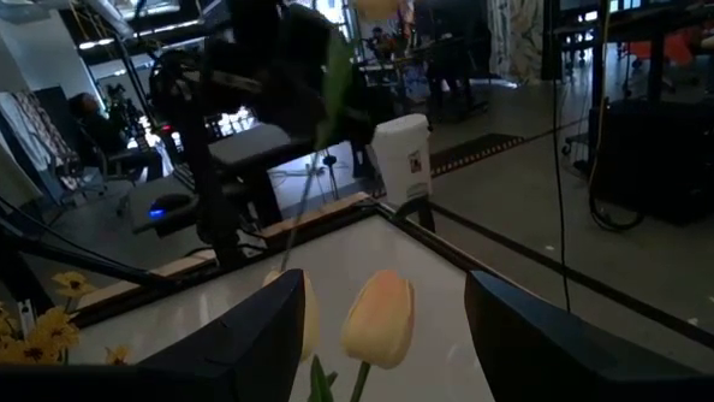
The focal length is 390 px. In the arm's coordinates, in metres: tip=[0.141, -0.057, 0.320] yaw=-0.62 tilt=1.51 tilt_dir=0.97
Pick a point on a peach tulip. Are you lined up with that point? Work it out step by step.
Peach tulip: at (376, 336)
Where the gripper would land, going straight down: below the picture
Error right in the picture ≈ -0.013 m
Error up in the picture ≈ 0.050 m
Picture right, in the arm's axes = (cos(yaw), sin(yaw)) = (cos(-0.62), sin(-0.62)) = (0.814, -0.581)
Picture up, in the arm's axes = (-sin(yaw), cos(yaw)) = (0.581, 0.814)
Move = error right * picture right + error up * picture up = -0.013 * (0.814, -0.581) + 0.050 * (0.581, 0.814) = (0.018, 0.048) m
Goal = tip + move = (0.141, -0.057) + (0.018, 0.048) = (0.159, -0.009) m
Length of the move = sqrt(0.018^2 + 0.048^2) = 0.051 m
Lined up (within 0.02 m)? 0.051 >= 0.02, so no
